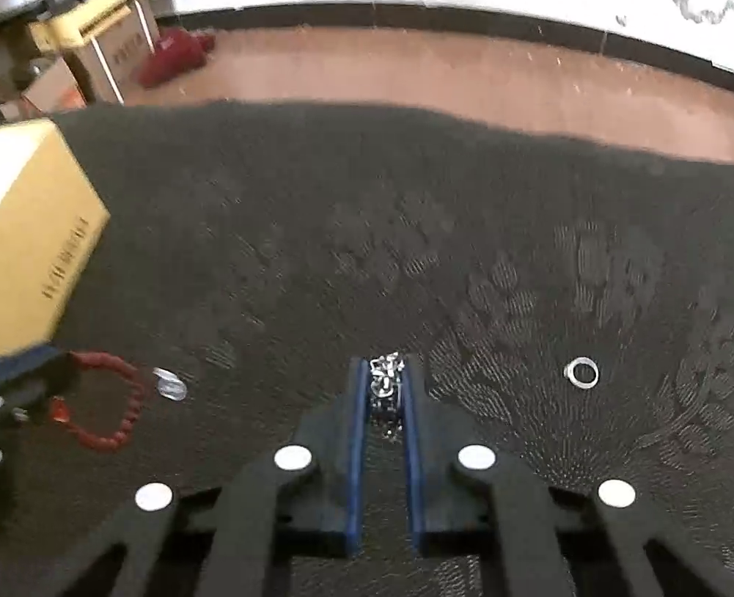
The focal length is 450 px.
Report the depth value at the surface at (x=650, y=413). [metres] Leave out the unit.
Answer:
0.225
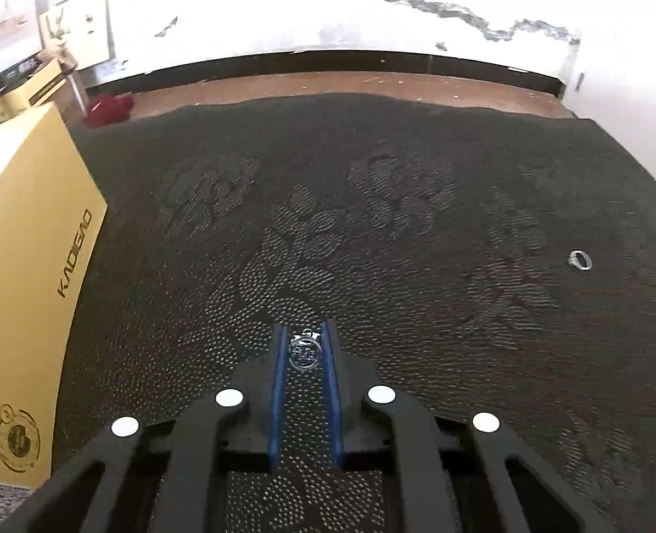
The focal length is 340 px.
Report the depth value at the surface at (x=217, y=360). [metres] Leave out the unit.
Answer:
0.175
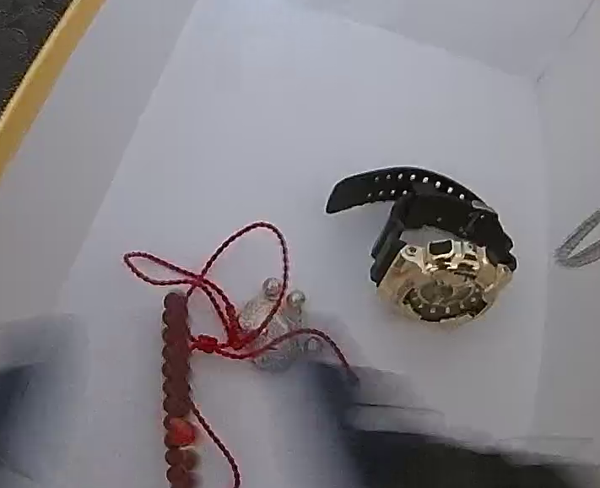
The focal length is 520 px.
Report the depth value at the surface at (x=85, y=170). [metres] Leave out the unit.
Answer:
0.200
